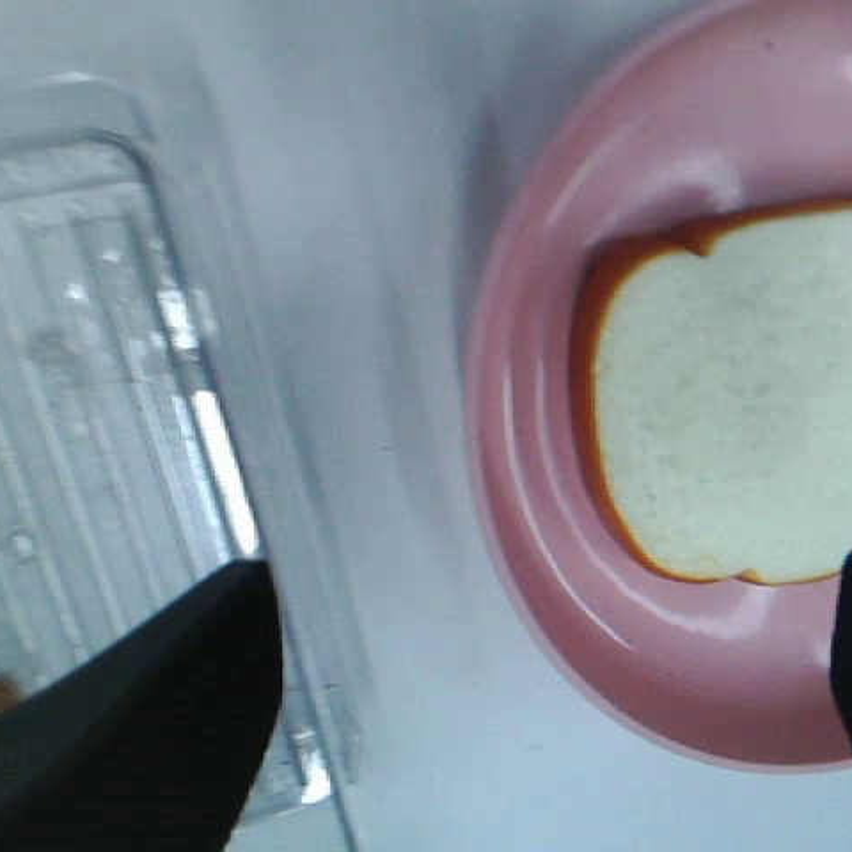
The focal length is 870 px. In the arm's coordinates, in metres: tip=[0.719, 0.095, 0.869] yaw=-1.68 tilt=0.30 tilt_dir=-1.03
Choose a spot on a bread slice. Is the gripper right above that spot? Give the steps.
Bread slice: pixel (803, 377)
Spot straight below the gripper: (437, 419)
Offset right in the picture ≈ 0.093 m
Offset up in the picture ≈ 0.014 m
Picture right, in the arm's axes = (cos(yaw), sin(yaw)) = (cos(-1.68), sin(-1.68)) = (-0.109, -0.994)
Picture up, in the arm's axes = (-sin(yaw), cos(yaw)) = (0.994, -0.109)
Move = offset right · picture right + offset up · picture up = 0.093 · (-0.109, -0.994) + 0.014 · (0.994, -0.109) = (0.004, -0.094) m
Goal = tip + move = (0.719, 0.095) + (0.004, -0.094) = (0.723, 0.001) m
Distance to move = √(0.004² + (-0.094)²) = 0.094 m
Lined up (within 0.02 m)? 0.094 ≥ 0.02, so no
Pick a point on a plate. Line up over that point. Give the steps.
Plate: pixel (764, 102)
Spot straight below the gripper: (437, 419)
Offset right in the picture ≈ 0.085 m
Offset up in the picture ≈ 0.086 m
Picture right, in the arm's axes = (cos(yaw), sin(yaw)) = (cos(-1.68), sin(-1.68)) = (-0.109, -0.994)
Picture up, in the arm's axes = (-sin(yaw), cos(yaw)) = (0.994, -0.109)
Move = offset right · picture right + offset up · picture up = 0.085 · (-0.109, -0.994) + 0.086 · (0.994, -0.109) = (0.076, -0.094) m
Goal = tip + move = (0.719, 0.095) + (0.076, -0.094) = (0.795, 0.001) m
Distance to move = √(0.076² + (-0.094)²) = 0.121 m
Lined up before moving (within 0.02 m)? 0.121 ≥ 0.02, so no
